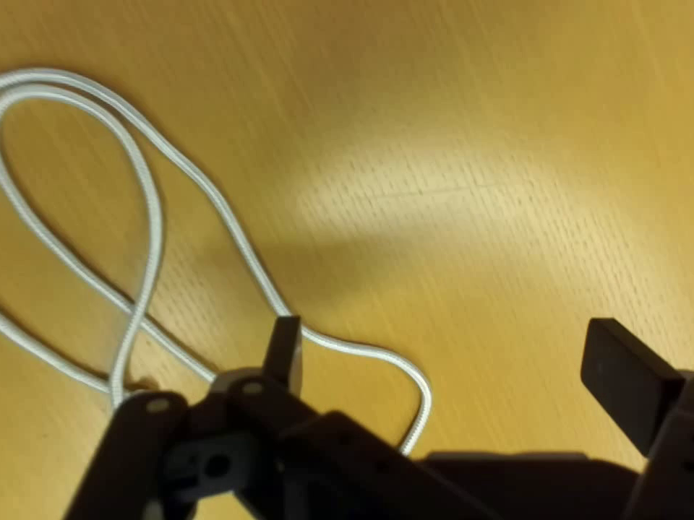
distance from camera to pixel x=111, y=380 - 28.4 centimetres.
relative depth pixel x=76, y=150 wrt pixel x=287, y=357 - 13.4 centimetres.
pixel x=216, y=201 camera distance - 27.7 centimetres.
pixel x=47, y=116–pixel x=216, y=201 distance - 9.1 centimetres.
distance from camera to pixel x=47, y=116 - 26.2 centimetres.
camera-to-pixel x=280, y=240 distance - 29.2 centimetres.
